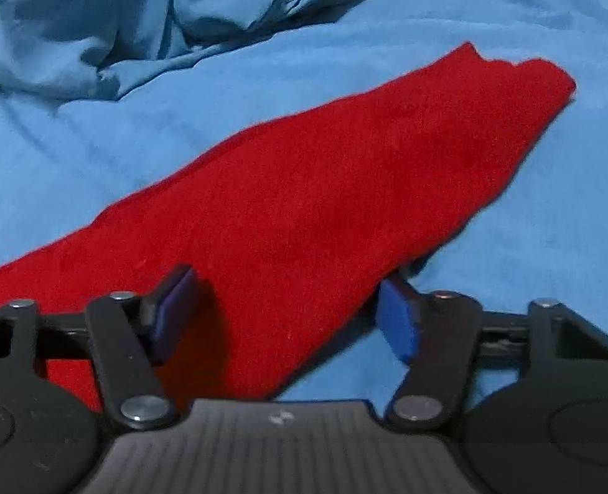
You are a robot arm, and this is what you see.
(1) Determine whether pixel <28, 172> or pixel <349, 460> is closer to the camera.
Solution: pixel <349, 460>
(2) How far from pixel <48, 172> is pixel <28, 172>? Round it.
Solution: 1 in
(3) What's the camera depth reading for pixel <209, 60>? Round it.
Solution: 11 in
